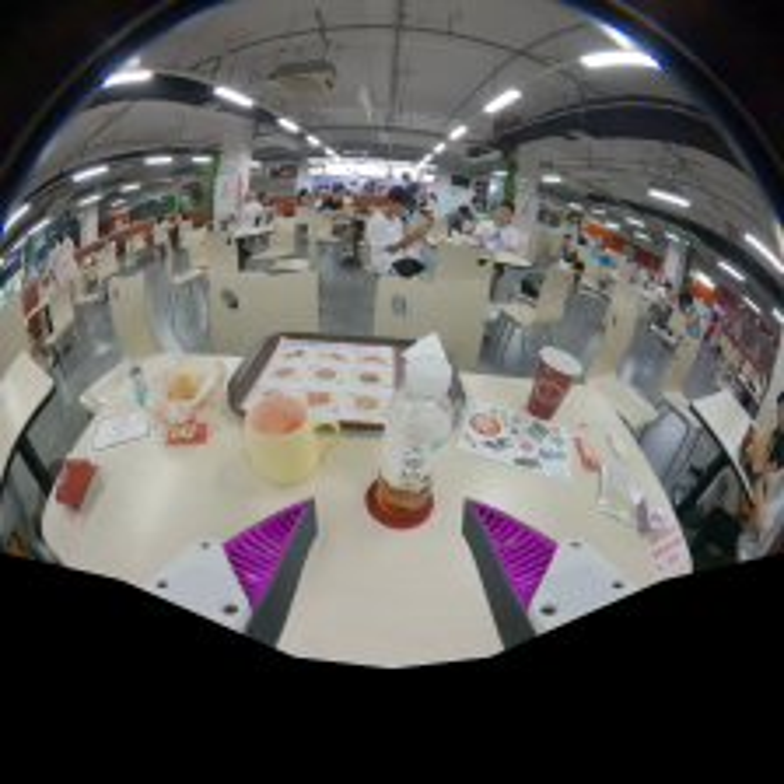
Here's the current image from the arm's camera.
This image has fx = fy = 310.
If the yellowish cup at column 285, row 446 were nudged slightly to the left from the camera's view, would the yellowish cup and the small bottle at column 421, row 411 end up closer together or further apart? Further apart.
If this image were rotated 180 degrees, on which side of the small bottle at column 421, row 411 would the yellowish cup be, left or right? Right.
